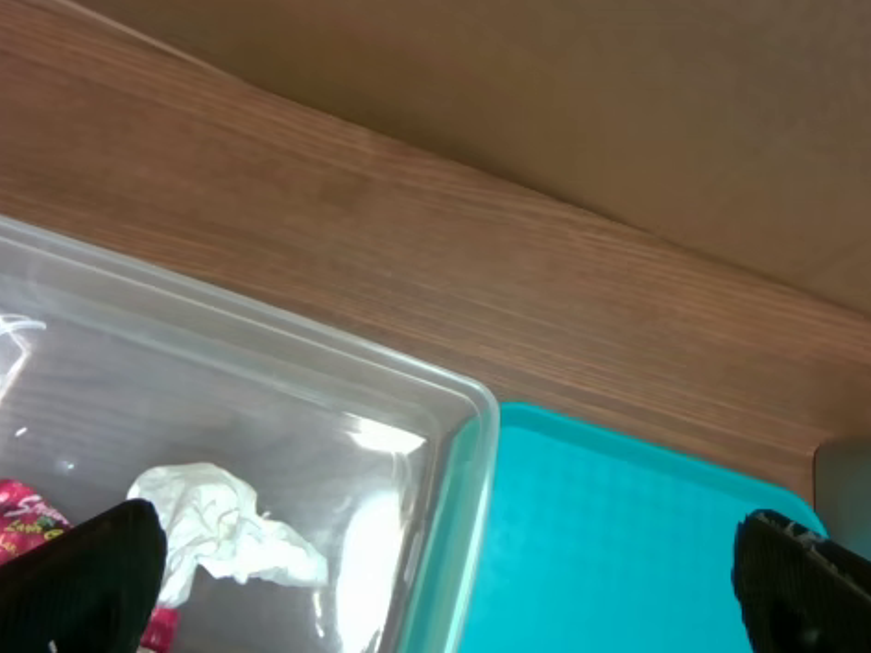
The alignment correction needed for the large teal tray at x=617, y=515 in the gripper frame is 11.8 centimeters to the right and 23.9 centimeters down.
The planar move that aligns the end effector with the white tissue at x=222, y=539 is 12.0 centimeters to the left and 16.8 centimeters down.
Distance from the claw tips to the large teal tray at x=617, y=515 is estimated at 36.7 centimeters.
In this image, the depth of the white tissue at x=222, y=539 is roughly 31.3 centimeters.
